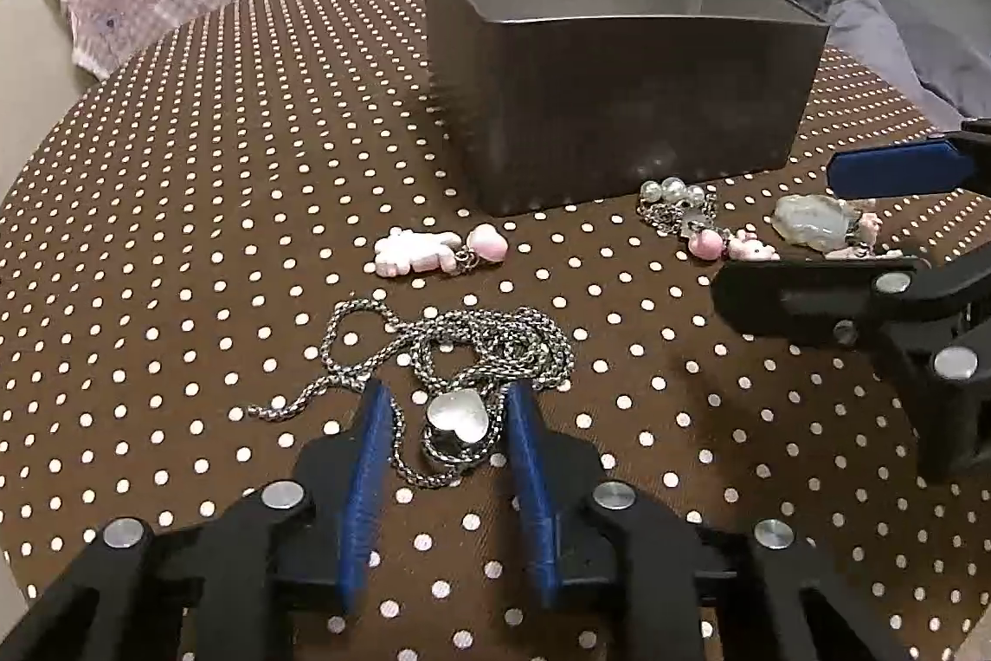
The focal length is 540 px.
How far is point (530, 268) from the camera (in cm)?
15.9
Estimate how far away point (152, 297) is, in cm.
15.4
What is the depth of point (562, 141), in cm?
16.2
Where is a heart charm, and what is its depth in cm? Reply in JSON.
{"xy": [457, 414], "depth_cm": 11.7}
